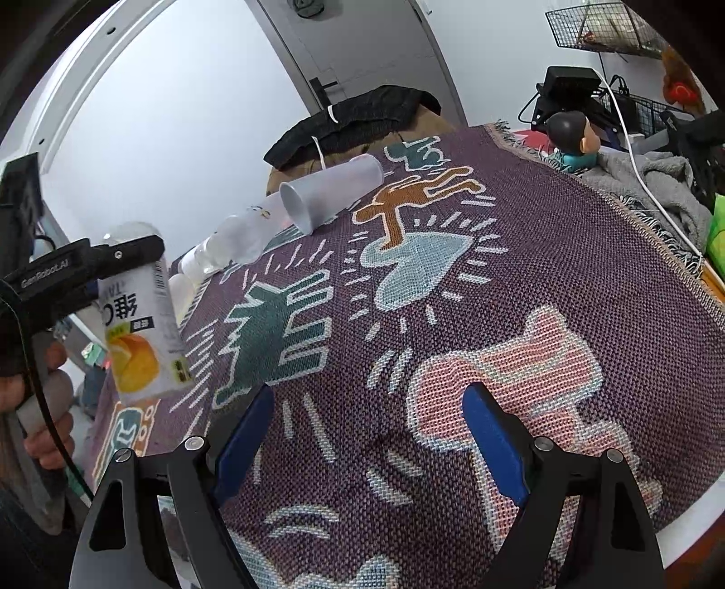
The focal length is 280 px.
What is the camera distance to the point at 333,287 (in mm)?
270

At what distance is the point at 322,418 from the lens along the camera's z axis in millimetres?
172

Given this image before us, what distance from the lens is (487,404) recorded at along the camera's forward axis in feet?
0.305

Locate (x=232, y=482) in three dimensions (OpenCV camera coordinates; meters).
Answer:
(-0.040, 0.051, 0.065)

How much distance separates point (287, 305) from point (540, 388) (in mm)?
238

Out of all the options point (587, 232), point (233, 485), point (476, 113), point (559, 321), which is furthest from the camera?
point (476, 113)

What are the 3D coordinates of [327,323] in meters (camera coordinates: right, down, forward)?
(-0.033, 0.011, 0.235)

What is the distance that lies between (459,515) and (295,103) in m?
1.858

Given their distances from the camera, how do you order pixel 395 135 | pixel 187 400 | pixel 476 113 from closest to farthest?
1. pixel 187 400
2. pixel 395 135
3. pixel 476 113

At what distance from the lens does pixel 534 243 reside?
196 millimetres

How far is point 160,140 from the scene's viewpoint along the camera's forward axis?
1.264 metres

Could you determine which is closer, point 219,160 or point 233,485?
point 233,485

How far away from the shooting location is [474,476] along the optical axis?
112mm

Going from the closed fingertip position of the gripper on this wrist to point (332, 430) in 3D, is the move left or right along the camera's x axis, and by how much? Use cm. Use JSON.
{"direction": "left", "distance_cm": 2.2}

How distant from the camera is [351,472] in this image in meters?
0.138

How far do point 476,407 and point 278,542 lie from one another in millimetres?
138

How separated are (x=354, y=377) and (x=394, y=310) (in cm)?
6.2

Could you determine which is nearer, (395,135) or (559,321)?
(559,321)

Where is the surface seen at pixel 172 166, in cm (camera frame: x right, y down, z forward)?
(-136.8, -102.3, 142.0)

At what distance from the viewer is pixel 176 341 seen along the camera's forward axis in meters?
0.156

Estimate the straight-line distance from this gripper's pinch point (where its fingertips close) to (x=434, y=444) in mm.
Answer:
48

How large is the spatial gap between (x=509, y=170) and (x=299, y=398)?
1.188ft

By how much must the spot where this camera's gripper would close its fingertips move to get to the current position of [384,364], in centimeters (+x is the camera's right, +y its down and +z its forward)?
(1.0, -0.2, 5.0)

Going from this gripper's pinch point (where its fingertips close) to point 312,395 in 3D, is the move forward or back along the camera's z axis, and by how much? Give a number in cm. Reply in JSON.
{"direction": "forward", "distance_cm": 5.8}

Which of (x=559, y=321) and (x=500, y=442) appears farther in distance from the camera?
(x=559, y=321)

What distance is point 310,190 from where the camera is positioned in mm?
340

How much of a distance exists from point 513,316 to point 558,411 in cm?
6.9
